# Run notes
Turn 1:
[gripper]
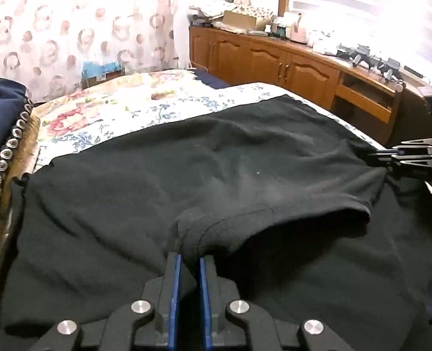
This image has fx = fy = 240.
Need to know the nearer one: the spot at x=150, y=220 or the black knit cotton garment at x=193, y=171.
the spot at x=150, y=220

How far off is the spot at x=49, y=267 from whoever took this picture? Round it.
5 inches

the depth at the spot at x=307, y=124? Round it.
15 inches

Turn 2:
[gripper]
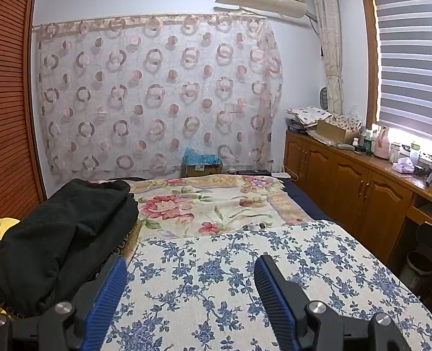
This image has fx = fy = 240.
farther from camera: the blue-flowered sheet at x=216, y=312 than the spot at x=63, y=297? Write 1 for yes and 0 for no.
1

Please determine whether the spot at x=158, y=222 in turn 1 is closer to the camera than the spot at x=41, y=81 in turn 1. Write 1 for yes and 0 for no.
1

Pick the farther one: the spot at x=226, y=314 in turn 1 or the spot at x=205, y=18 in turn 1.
the spot at x=205, y=18 in turn 1

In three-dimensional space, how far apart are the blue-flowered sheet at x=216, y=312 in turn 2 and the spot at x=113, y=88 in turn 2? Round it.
80 inches

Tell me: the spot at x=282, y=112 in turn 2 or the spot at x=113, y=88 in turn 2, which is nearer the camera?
the spot at x=113, y=88 in turn 2

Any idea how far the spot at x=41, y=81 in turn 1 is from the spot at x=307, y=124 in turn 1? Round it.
78 inches

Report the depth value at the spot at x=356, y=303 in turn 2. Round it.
13 inches

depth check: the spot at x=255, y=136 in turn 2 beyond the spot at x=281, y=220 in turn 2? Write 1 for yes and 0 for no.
1

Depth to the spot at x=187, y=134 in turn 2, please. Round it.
86 inches

